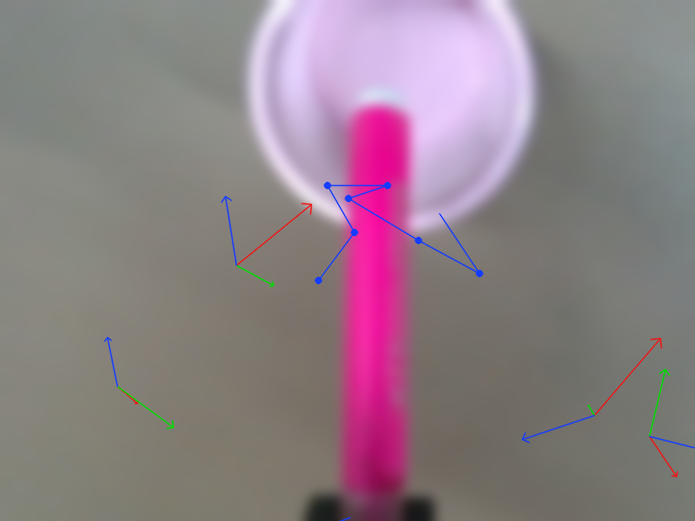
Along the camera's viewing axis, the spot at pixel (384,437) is 142 millimeters out.
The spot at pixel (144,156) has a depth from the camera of 332 millimeters.
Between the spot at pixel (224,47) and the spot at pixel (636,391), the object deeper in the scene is the spot at pixel (636,391).
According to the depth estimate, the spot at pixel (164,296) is 361 millimeters from the camera.
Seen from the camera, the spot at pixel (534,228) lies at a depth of 327 millimeters.
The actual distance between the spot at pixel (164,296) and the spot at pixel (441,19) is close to 197 millimeters.
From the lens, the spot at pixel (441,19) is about 290 millimeters away.
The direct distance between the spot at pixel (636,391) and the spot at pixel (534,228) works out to 119 millimeters.
